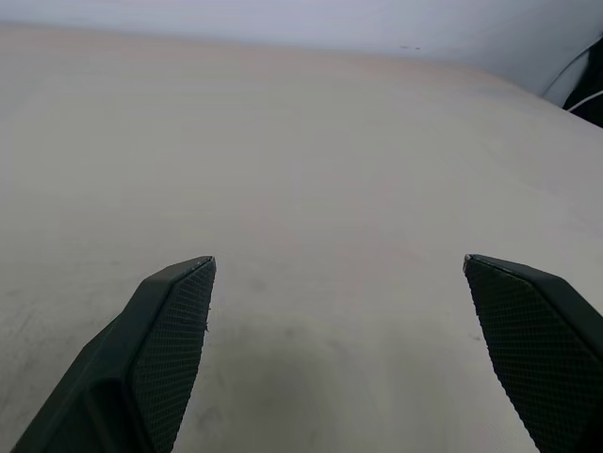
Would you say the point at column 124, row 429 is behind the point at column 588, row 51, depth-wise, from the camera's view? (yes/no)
No.
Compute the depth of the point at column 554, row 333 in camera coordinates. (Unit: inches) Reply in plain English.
2.7 inches, roughly.
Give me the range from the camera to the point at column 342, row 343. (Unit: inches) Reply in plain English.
Its depth is about 6.1 inches.
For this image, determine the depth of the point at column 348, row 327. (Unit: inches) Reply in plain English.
6.3 inches or so.
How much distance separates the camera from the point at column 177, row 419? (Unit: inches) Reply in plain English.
It's 3.0 inches away.
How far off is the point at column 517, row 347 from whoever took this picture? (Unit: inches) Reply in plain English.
Roughly 3.2 inches from the viewpoint.
